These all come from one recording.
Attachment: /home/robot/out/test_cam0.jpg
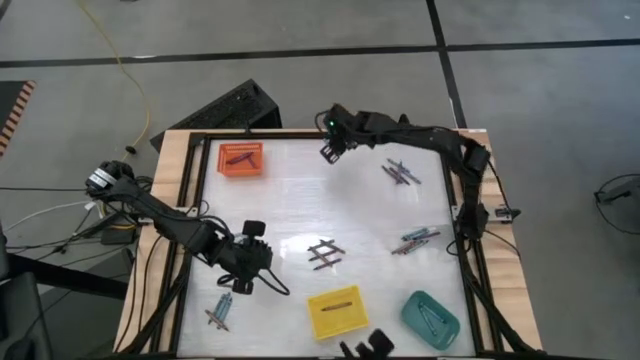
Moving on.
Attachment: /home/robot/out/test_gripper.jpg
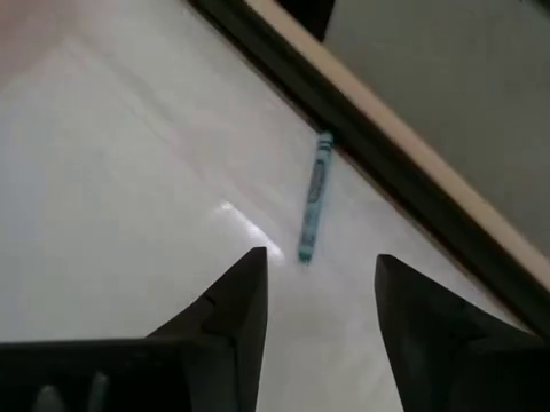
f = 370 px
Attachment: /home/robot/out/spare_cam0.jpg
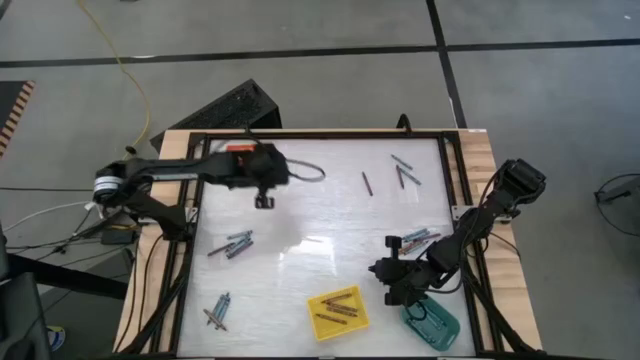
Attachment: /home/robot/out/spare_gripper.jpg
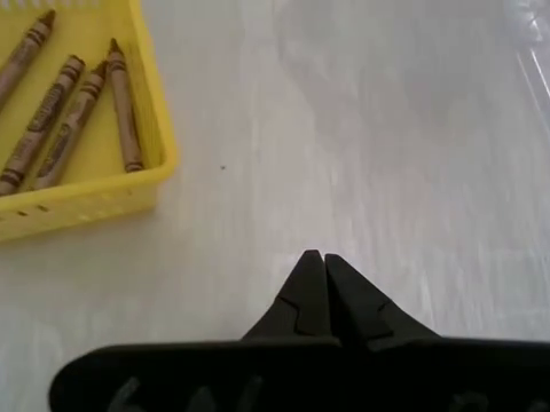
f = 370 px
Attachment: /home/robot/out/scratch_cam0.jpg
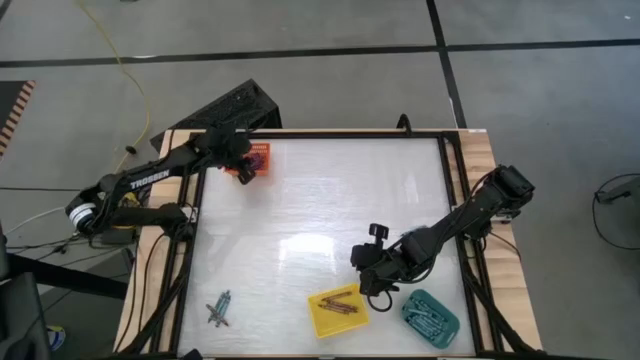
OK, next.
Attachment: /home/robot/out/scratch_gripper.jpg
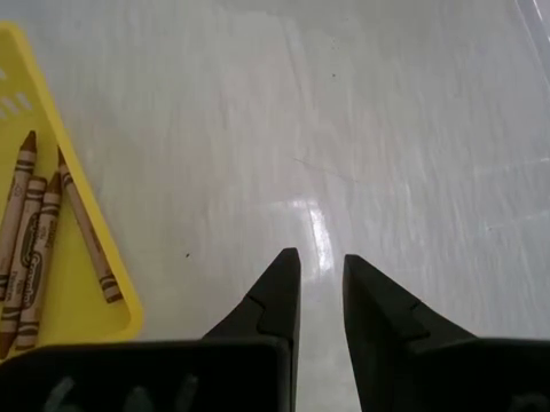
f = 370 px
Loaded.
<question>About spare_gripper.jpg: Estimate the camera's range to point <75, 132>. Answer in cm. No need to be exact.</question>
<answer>Point <75, 132> sits about 18 cm away.</answer>
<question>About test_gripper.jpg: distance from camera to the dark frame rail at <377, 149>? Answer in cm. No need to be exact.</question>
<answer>About 25 cm.</answer>
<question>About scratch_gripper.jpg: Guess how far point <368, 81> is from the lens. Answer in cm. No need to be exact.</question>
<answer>That's 26 cm.</answer>
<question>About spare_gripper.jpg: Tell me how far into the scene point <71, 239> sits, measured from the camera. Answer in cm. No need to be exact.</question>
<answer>Maybe 17 cm.</answer>
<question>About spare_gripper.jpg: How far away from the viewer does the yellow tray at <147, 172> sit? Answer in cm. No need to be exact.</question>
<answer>Roughly 13 cm from the viewpoint.</answer>
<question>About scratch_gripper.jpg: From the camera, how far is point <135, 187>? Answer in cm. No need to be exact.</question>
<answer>About 22 cm.</answer>
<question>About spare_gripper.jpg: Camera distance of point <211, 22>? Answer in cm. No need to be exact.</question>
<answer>23 cm.</answer>
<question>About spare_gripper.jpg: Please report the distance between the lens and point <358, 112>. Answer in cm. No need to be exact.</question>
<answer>Point <358, 112> sits about 22 cm away.</answer>
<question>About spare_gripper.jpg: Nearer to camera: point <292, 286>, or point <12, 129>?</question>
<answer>Point <292, 286> is the nearer one.</answer>
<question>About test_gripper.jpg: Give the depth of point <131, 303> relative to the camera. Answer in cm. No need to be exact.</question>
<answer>That's 24 cm.</answer>
